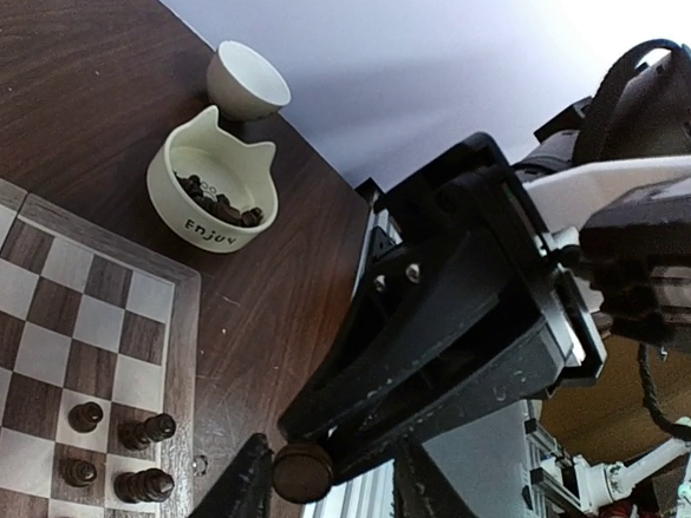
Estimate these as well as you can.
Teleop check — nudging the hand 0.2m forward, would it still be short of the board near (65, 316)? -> no
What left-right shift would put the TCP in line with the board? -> 0.156m to the left
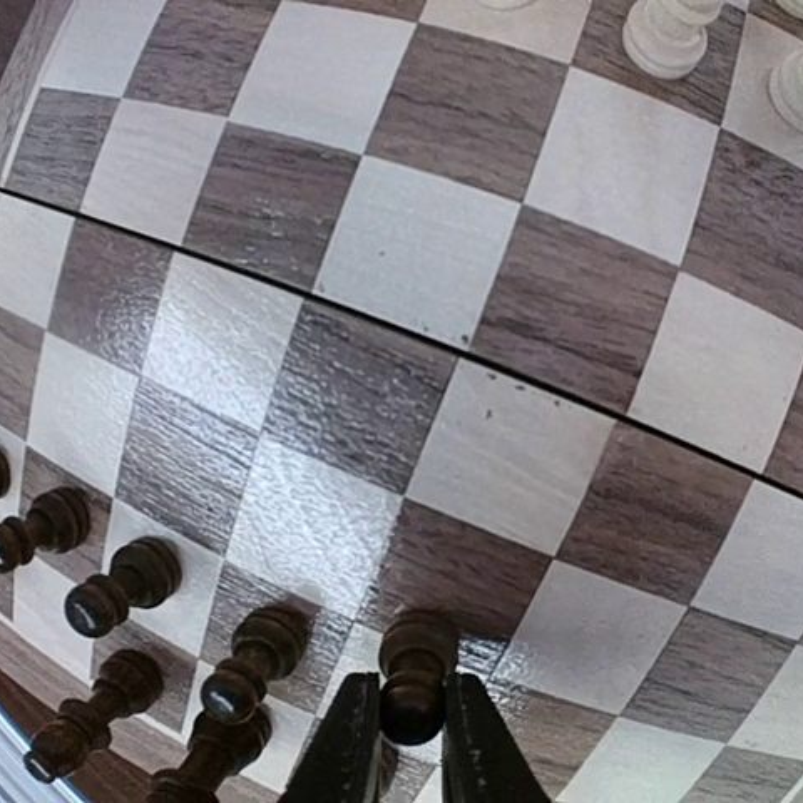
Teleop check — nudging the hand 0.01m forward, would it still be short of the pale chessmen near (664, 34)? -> yes
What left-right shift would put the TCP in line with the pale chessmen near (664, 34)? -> 0.044m to the right
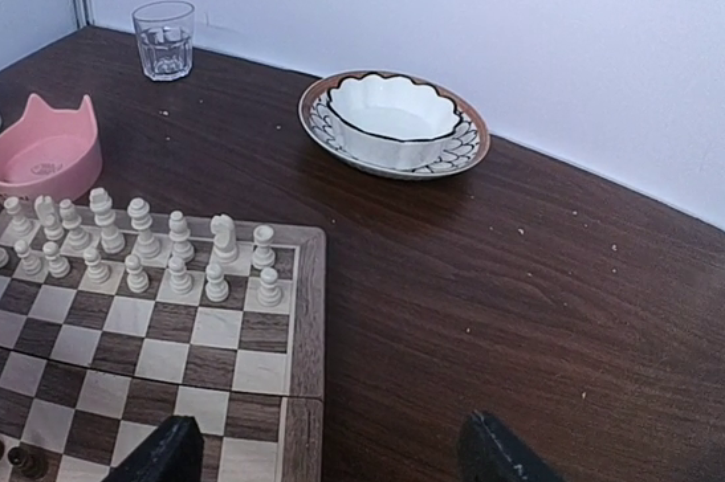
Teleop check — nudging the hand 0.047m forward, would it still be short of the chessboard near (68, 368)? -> yes
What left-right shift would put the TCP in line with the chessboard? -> 0.162m to the left
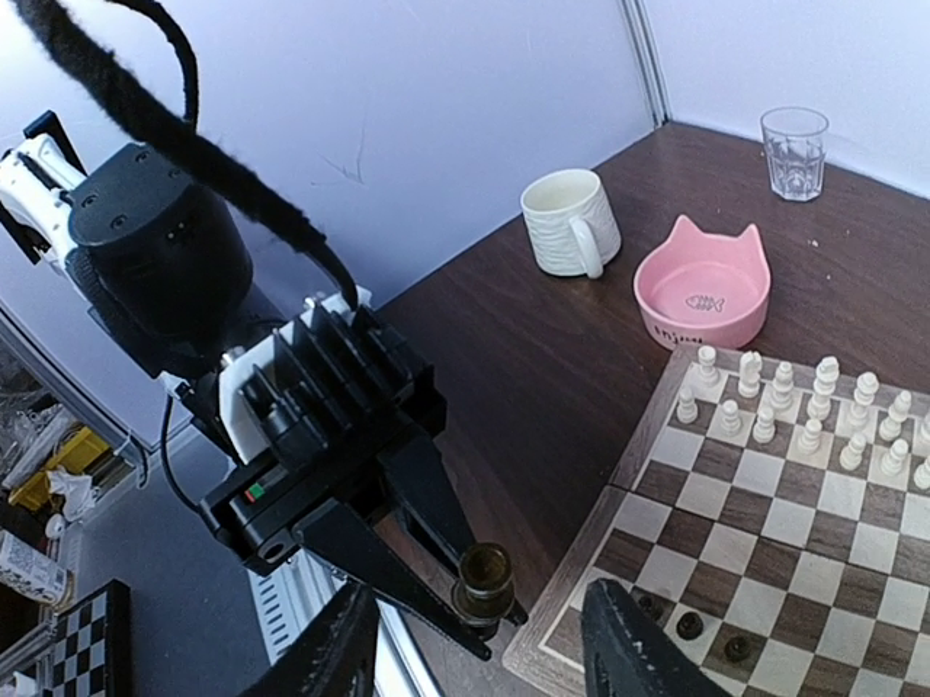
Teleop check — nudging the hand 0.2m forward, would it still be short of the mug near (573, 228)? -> yes
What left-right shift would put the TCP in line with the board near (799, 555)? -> 0.195m to the right
